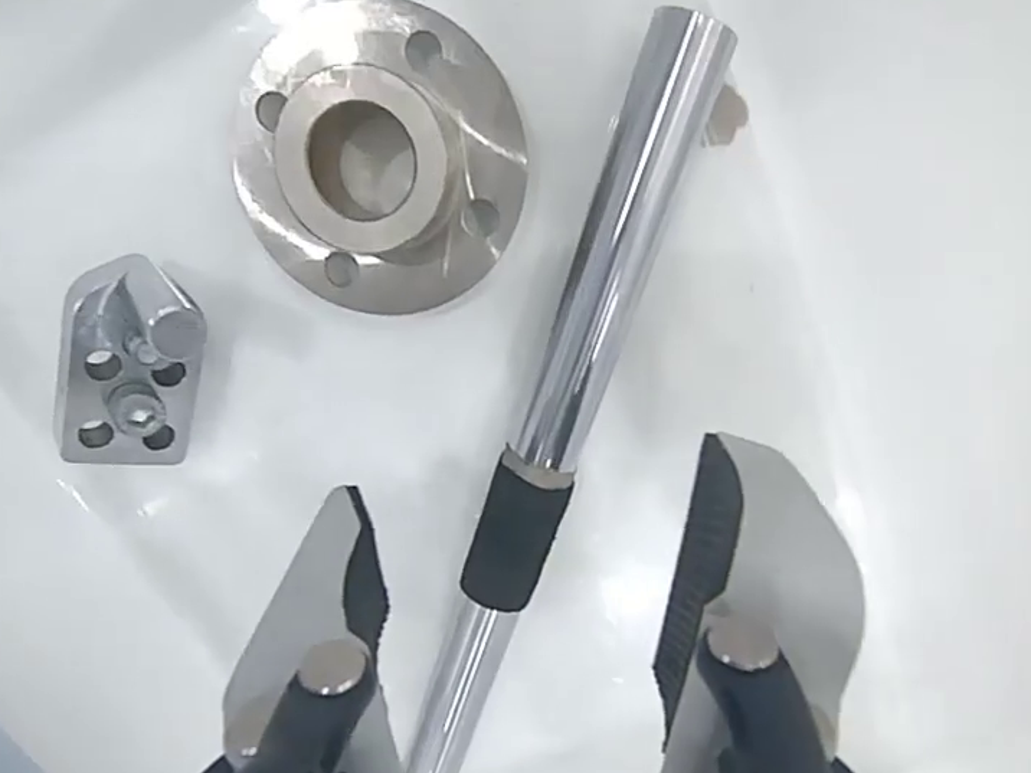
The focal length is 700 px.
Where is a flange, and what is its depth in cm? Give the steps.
Location: (382, 140)
Edge pixels: (352, 309), (408, 0)
Apparent size = √((408 − 352)² + (309 − 0)²) = 314 px
True size ≈ 6.2 cm
Distance = focal length × true size ÷ apparent size = 700 × 6.2 ÷ 314 = 13.8 cm
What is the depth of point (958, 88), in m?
0.137
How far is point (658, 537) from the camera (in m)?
0.179
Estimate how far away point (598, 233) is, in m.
0.136
